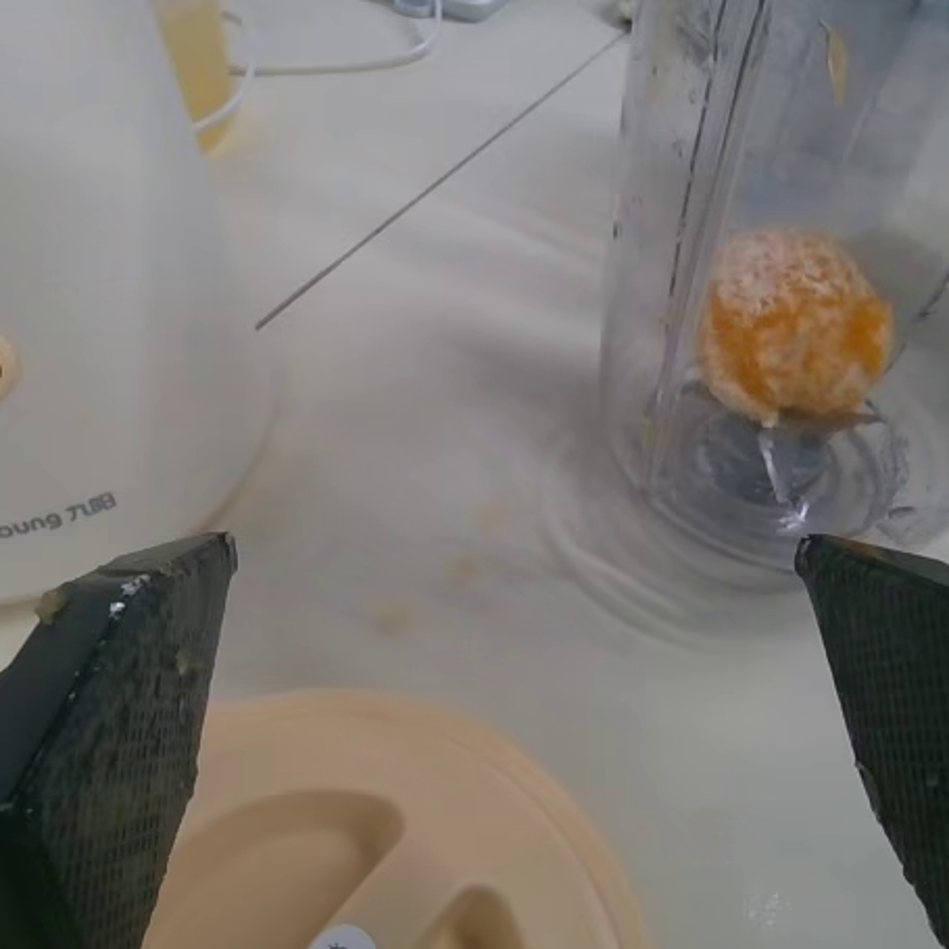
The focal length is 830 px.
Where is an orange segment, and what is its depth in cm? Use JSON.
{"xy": [797, 326], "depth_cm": 21.4}
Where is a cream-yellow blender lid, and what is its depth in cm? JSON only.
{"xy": [374, 843], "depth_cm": 16.9}
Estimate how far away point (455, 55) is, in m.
0.473
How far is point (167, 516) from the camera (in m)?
0.231
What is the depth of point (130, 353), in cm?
19.7
